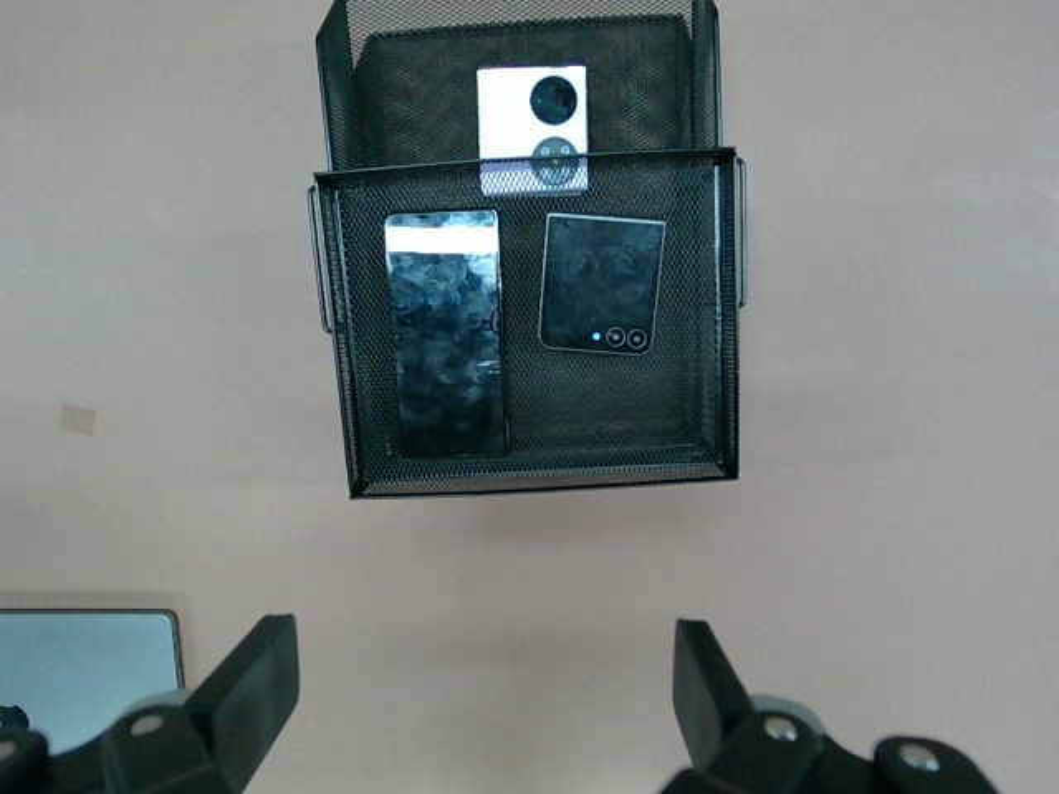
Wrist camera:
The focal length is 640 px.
Along its longest axis, the slab at x=444, y=331 measures 6.2 inches.
The width across the slab at x=444, y=331 works out to 2.7 inches.
The vector from the slab at x=444, y=331 to the lavender phone at x=533, y=131 has a length of 6.1 inches.
The black flip phone at x=599, y=282 is approximately 2.8 inches in width.
